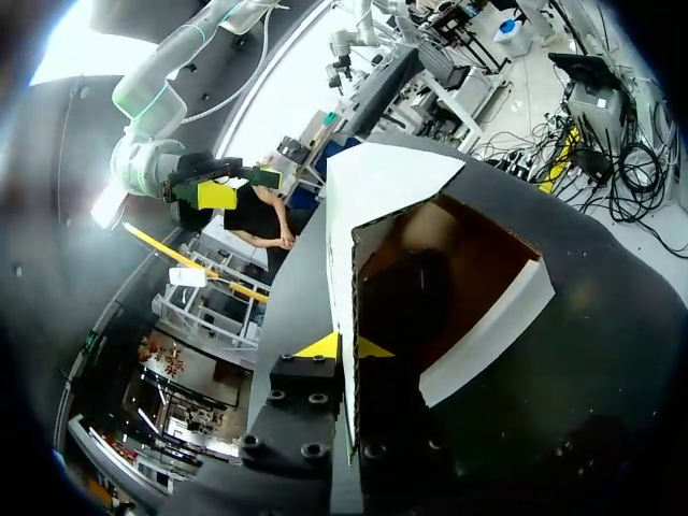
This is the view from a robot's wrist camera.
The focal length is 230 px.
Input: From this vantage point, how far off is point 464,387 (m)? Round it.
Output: Looks like 0.10 metres.
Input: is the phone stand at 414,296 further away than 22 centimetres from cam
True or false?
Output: false
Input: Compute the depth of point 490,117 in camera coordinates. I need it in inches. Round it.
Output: Somewhere near 46 inches.
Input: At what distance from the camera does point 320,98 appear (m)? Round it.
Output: I'd say 3.74 metres.
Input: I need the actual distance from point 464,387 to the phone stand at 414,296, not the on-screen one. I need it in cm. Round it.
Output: About 8 centimetres.
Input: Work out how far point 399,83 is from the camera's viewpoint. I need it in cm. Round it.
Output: 98 centimetres from the camera.
